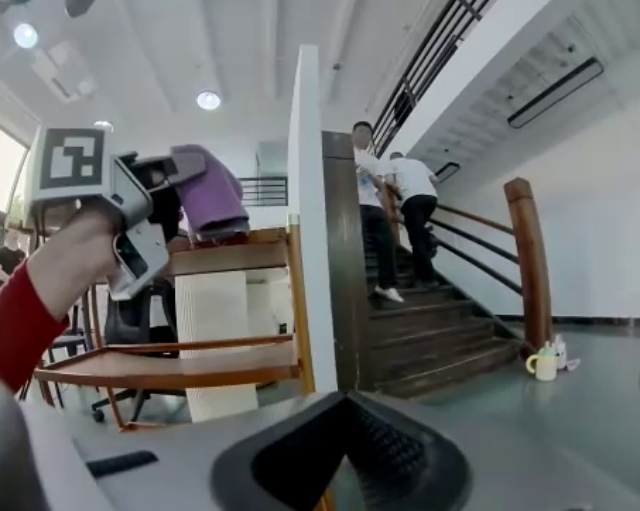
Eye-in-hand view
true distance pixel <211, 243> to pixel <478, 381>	1334 mm
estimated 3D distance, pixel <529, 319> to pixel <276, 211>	4840 mm
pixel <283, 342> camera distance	521 mm
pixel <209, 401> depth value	613 mm
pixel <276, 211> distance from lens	4942 mm
